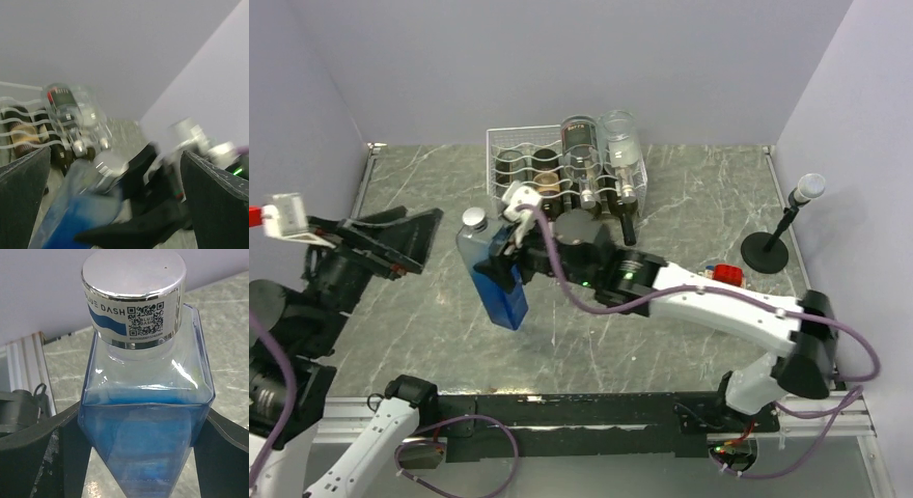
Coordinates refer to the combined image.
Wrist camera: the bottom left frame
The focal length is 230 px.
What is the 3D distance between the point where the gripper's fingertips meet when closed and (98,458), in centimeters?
33.9

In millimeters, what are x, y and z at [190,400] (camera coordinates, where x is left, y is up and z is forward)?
(-26, -11, 86)

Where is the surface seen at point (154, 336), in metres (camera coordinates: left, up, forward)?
(-0.011, 0.014, 0.082)

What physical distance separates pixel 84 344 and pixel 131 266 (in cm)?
54.4

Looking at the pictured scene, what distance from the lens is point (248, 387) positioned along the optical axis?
0.467m

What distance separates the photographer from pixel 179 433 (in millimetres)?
99

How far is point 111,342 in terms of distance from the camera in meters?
0.088

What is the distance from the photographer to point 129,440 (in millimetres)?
105

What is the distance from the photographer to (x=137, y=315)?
73mm

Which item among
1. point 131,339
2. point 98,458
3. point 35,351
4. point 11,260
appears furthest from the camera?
point 35,351

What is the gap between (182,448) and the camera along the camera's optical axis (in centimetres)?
10.9

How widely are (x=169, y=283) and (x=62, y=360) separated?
0.547m

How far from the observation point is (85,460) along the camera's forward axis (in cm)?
12.6

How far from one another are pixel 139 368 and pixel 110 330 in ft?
0.067

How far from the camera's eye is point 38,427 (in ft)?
0.318

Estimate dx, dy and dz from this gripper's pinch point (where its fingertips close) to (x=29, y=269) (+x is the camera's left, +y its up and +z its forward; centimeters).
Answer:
(21.3, 24.2, 35.6)

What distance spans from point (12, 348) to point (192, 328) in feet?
2.049

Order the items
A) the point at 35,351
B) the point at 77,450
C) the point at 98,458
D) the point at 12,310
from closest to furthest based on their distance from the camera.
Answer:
the point at 77,450 → the point at 98,458 → the point at 12,310 → the point at 35,351

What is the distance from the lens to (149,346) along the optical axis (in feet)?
0.283

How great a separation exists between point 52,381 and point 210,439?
0.513 meters

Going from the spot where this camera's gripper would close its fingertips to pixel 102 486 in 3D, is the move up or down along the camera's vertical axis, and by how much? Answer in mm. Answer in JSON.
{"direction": "down", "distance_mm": 190}

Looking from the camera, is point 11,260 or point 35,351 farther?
point 35,351

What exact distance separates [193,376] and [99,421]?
44mm

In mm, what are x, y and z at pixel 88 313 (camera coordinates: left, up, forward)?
(98, 170, 648)

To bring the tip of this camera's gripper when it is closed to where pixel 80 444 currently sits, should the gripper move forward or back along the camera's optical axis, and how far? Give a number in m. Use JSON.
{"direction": "back", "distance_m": 0.032}

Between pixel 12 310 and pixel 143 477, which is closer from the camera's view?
pixel 143 477

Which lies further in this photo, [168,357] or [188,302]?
[188,302]
